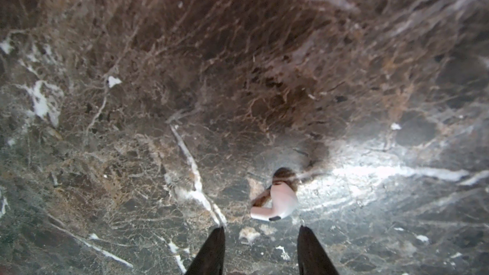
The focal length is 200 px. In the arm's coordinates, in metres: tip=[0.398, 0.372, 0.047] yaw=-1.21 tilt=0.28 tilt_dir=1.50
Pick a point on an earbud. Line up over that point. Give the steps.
Earbud: pixel (280, 199)
Spot straight below the gripper: (266, 208)
Gap right in the image ≈ 0.008 m
Gap up in the image ≈ 0.008 m
Image right, in the arm's axes = (cos(yaw), sin(yaw)) = (cos(-1.21), sin(-1.21)) = (0.353, -0.936)
Image up, in the arm's axes = (-sin(yaw), cos(yaw)) = (0.936, 0.353)
Move = gap right × image right + gap up × image up = 0.008 × (0.353, -0.936) + 0.008 × (0.936, 0.353) = (0.010, -0.005) m
New position = tip + move = (0.398, 0.372) + (0.010, -0.005) = (0.408, 0.367) m
Length of the move = √(0.010² + (-0.005)²) = 0.011 m
Already lined up (within 0.02 m)? 0.011 < 0.02, so yes
